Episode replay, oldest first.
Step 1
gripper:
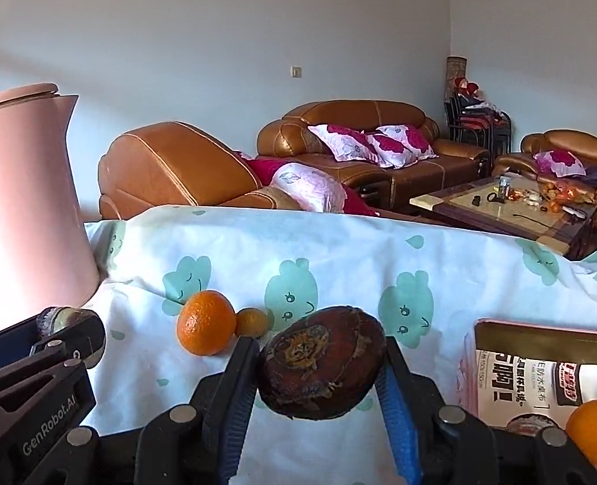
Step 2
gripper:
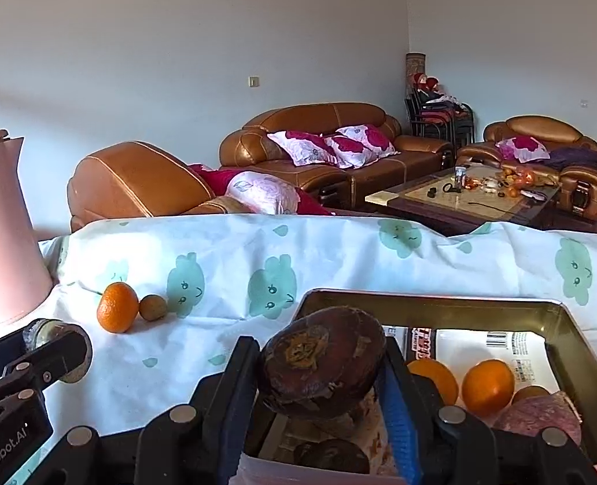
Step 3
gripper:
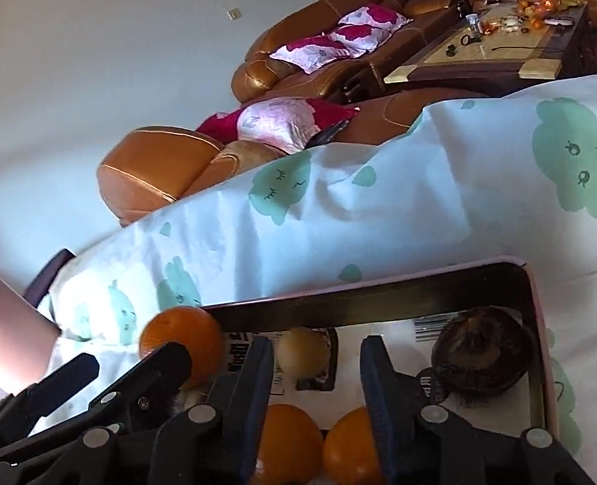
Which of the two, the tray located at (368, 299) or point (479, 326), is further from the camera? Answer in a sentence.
Given the tray located at (368, 299) and point (479, 326), the farther one from the lens is the tray located at (368, 299).
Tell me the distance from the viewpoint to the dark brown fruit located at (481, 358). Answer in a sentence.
From the lens, the dark brown fruit located at (481, 358) is about 0.12m away.
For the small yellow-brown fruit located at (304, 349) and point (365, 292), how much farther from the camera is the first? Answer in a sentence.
From the viewpoint, the small yellow-brown fruit located at (304, 349) is farther than point (365, 292) by approximately 0.03m.
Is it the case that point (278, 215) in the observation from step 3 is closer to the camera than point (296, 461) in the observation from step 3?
No
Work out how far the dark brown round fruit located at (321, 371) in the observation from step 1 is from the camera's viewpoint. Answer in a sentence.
The scene depth at the dark brown round fruit located at (321, 371) in the observation from step 1 is 0.09m.
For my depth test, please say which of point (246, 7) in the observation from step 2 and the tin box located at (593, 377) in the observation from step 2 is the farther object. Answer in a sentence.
Of the pair point (246, 7) in the observation from step 2 and the tin box located at (593, 377) in the observation from step 2, the one farther out is point (246, 7) in the observation from step 2.
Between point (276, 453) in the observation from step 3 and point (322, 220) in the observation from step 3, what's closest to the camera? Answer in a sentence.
Looking at point (276, 453) in the observation from step 3 and point (322, 220) in the observation from step 3, what sits nearer the lens is point (276, 453) in the observation from step 3.
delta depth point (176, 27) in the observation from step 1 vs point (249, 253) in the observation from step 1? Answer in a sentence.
With point (249, 253) in the observation from step 1 set to zero depth, point (176, 27) in the observation from step 1 sits at 1.67m.
